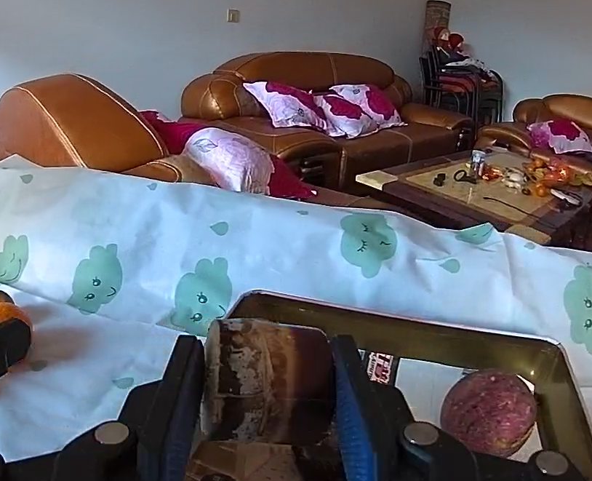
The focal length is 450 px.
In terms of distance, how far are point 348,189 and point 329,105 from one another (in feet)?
1.931

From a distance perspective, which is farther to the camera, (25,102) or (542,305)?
(25,102)

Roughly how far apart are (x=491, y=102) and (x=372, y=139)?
6.201ft

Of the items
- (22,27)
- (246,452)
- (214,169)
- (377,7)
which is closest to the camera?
(246,452)

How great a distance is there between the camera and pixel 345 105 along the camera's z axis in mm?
2731

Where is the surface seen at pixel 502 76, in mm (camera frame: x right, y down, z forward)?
(2030, -1573, 3813)

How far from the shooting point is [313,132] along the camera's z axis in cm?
230.0

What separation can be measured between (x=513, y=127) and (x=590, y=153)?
0.666 metres

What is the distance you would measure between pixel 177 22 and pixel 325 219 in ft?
8.299

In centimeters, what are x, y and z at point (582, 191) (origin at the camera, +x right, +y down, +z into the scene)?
(140.3, -23.1, 184.5)

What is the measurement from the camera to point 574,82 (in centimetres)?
333.7

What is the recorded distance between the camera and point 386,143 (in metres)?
2.596

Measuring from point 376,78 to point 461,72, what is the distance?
0.917 meters

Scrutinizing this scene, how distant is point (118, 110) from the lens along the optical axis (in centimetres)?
120.4

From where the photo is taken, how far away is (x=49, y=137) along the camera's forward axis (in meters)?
1.125

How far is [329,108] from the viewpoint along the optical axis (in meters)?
2.607

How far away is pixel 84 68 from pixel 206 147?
1293 millimetres

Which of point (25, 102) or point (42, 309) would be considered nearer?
point (42, 309)

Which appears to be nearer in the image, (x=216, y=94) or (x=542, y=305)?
(x=542, y=305)

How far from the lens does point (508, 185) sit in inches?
68.98

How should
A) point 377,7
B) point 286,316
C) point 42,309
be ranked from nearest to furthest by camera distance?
point 286,316
point 42,309
point 377,7

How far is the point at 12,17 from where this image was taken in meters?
1.701

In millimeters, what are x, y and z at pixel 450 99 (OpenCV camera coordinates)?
(1411, -1258, 3730)
